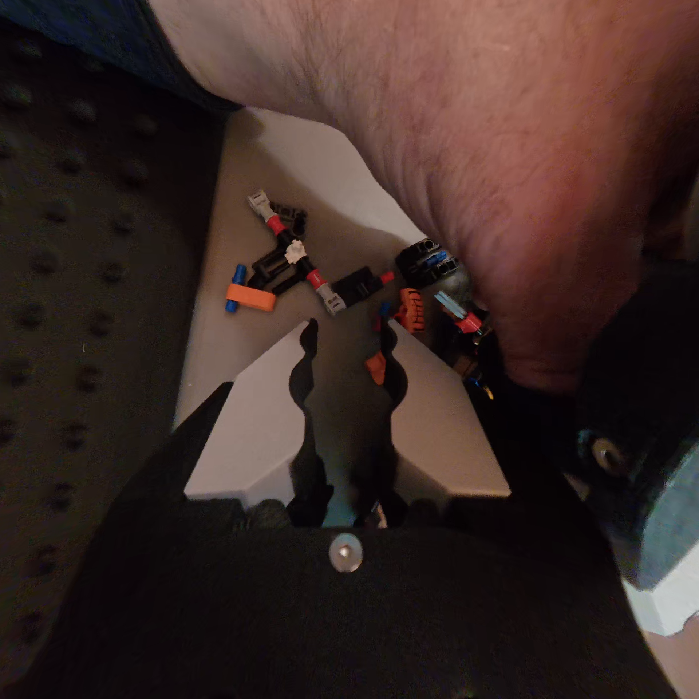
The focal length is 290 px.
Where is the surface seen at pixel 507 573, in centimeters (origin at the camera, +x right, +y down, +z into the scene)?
(2.5, 3.6, 4.7)

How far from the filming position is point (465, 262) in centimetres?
6.6

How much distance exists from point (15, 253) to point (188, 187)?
70 mm

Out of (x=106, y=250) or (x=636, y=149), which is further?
(x=106, y=250)

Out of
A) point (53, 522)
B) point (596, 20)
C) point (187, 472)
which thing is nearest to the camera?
point (596, 20)

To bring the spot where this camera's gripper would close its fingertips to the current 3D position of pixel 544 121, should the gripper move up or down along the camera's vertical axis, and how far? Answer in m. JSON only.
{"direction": "up", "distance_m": 0.022}

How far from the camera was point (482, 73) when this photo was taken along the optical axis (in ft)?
0.164

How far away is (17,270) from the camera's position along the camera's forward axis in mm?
113

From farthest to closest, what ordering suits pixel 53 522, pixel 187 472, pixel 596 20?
1. pixel 53 522
2. pixel 187 472
3. pixel 596 20

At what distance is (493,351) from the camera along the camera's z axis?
0.100 meters

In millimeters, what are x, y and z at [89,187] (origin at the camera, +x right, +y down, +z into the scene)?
(-107, -67, 121)

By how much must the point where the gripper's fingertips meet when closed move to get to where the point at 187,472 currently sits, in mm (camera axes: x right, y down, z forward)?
(-37, 43, -86)

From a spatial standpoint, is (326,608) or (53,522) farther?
(53,522)

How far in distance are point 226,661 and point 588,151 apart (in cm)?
9.0

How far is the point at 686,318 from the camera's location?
32 mm

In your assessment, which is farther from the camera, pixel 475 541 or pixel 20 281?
pixel 20 281

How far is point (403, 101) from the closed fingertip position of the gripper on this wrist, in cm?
10.0

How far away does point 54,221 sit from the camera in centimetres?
11.7

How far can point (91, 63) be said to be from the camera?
0.403 ft

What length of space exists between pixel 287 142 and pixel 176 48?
0.224ft

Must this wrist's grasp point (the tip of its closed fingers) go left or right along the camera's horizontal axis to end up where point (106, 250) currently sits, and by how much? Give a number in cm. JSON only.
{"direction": "left", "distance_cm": 10.0}

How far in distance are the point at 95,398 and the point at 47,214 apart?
0.076 metres

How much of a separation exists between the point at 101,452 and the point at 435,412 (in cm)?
12.6

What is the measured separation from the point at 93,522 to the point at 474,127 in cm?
16.9

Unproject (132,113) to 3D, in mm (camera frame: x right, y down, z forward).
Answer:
(-94, -102, 127)

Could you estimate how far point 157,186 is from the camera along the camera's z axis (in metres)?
0.127

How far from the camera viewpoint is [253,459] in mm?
69
